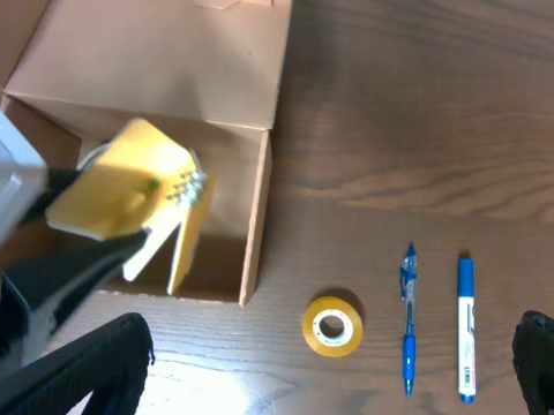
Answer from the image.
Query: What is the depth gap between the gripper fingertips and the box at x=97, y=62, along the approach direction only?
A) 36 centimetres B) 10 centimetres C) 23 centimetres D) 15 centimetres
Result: C) 23 centimetres
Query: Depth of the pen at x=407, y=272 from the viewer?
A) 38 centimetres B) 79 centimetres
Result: A) 38 centimetres
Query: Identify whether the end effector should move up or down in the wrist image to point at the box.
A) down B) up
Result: B) up
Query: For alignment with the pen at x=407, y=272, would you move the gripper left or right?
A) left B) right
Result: B) right
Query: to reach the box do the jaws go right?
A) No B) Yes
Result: A) No
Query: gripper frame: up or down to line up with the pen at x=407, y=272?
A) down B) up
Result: A) down
